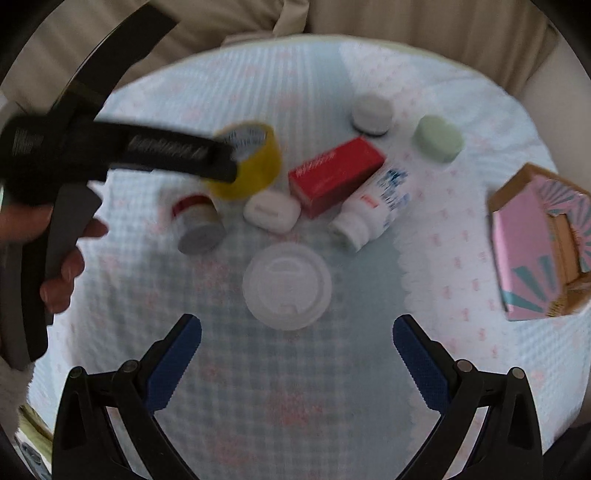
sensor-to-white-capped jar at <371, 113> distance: 23.1 cm
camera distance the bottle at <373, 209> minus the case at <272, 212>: -3.3 cm
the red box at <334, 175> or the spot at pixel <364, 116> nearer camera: The red box at <334, 175>
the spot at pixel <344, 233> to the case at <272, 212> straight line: 7.5 cm
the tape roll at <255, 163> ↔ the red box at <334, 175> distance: 7.9 cm
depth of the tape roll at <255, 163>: 21.1 cm
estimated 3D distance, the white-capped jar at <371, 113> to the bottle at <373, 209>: 14.4 cm
